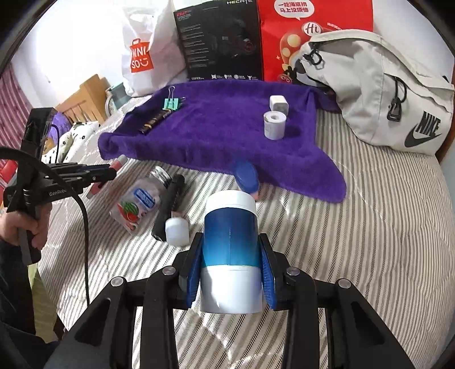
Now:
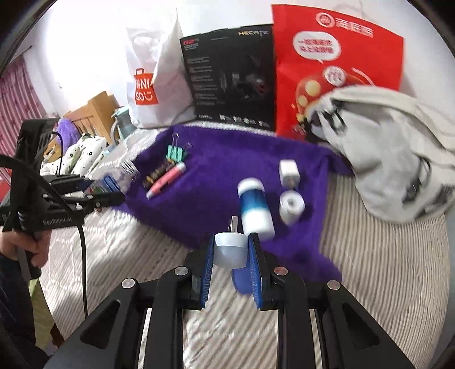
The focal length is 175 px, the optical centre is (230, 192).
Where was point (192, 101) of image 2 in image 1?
[185, 65]
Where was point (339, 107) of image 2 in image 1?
[316, 49]
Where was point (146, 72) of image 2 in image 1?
[143, 41]
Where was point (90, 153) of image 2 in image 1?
[83, 137]
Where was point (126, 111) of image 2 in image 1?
[121, 83]
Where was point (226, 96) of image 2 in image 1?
[217, 56]
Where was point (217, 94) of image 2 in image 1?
[208, 55]
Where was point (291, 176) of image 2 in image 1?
[280, 104]
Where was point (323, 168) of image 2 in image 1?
[310, 100]
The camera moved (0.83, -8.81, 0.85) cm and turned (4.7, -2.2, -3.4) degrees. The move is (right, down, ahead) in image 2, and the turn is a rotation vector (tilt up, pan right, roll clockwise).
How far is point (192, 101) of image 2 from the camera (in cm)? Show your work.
Match in image 1: (185, 65)
Lens distortion: too large to triangulate
Estimated depth ≈ 40.6 cm
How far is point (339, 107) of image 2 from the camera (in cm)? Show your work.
Match in image 1: (316, 49)
Lens distortion: too large to triangulate
Estimated depth ≈ 18.4 cm
